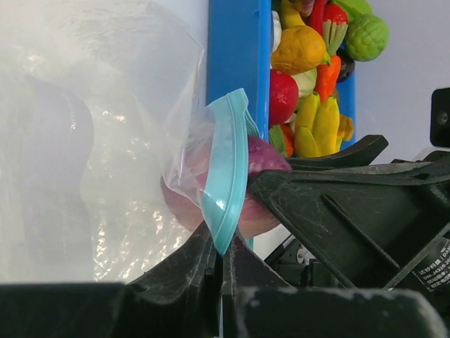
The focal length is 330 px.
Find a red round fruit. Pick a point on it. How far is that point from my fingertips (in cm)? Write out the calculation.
Where the fingertips would meet: at (223, 225), depth ≈ 14.9 cm
Red round fruit: at (285, 90), depth ≈ 42.5 cm
Forward = object depth - fingertip depth = 42.5 - 14.9 = 27.6 cm
Right of the fingertips ≈ 7.0 cm
Down from the fingertips ≈ -14.2 cm
Straight-line distance = √(forward² + right² + down²) = √(27.6² + 7.0² + (-14.2)²) = 31.8 cm
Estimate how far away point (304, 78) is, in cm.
49.9
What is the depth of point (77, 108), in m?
0.341
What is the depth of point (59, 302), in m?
0.033
